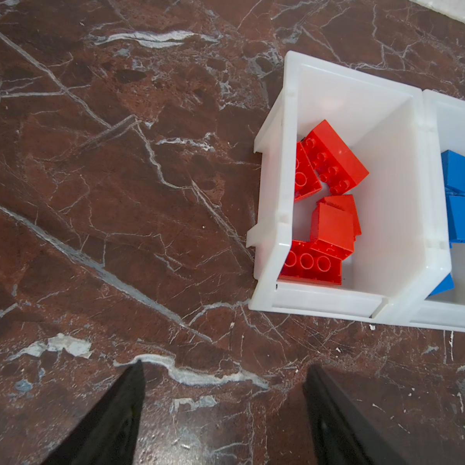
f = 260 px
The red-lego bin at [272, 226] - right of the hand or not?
Yep.
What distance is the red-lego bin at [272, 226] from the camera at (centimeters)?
17.1
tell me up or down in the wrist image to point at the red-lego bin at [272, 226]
up
